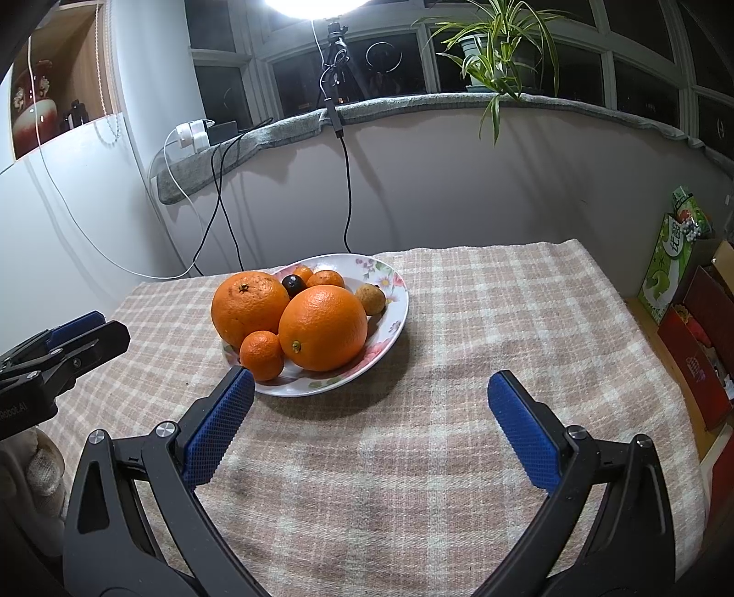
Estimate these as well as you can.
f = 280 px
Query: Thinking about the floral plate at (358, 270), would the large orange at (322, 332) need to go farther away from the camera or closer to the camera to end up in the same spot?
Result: farther
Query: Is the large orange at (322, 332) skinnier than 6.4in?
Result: yes
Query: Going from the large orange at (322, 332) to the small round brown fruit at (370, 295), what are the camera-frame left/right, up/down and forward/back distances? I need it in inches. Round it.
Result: 1in to the right, 1in up and 2in forward
